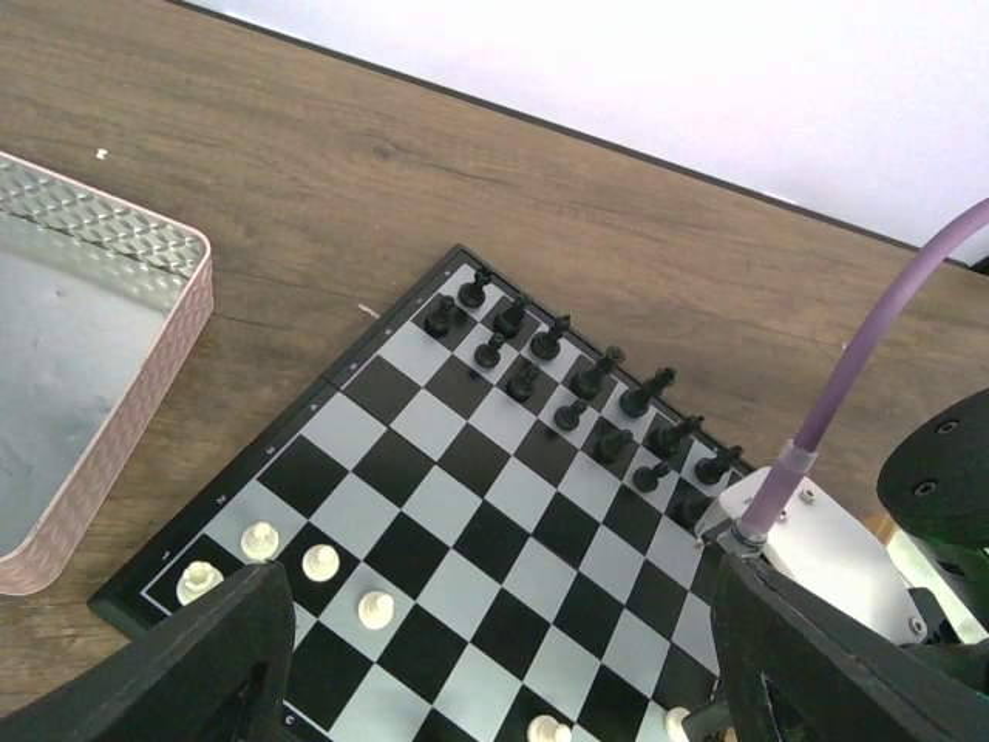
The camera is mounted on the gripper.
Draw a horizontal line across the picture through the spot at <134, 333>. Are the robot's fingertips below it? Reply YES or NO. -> YES
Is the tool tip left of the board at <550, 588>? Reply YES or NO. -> YES
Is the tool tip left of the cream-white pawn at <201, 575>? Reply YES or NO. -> NO
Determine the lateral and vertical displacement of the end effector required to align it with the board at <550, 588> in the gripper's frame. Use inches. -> 1.0 inches right / 6.2 inches down
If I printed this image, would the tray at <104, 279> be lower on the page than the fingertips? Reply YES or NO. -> NO
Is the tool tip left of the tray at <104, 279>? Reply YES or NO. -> NO
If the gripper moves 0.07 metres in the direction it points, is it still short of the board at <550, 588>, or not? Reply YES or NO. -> YES
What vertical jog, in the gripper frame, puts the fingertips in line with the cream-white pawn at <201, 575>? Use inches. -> 4.2 inches down
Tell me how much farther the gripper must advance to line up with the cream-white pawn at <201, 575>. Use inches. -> 4.6 inches
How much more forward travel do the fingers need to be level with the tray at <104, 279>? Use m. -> 0.236 metres
